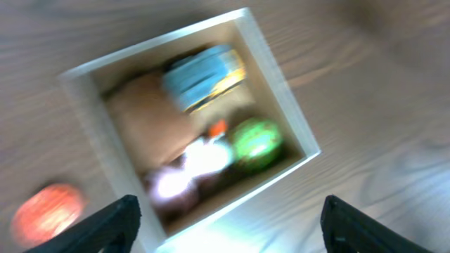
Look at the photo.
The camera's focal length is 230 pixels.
Question: Between saying the brown plush toy at (155, 127) is on the photo's right and saying it is on the photo's left, which is the mistake, the second or the first?
A) the first
B) the second
Answer: A) the first

Question: In a 180-degree rotated copy of this photo, is the gripper to the right of the brown plush toy at (155, 127)?
A) no
B) yes
Answer: A) no

Question: Looking from the bottom of the picture upward, is the brown plush toy at (155, 127) seen earlier than the orange toy at (50, 211)?
A) yes
B) no
Answer: B) no

